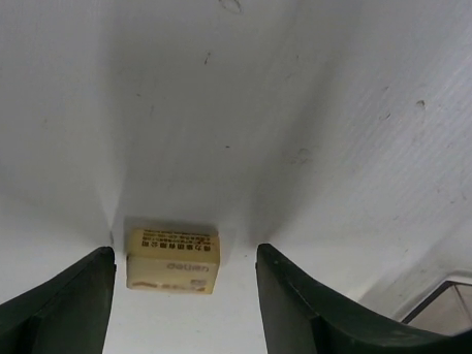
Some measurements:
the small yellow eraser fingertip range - 0.4 inches
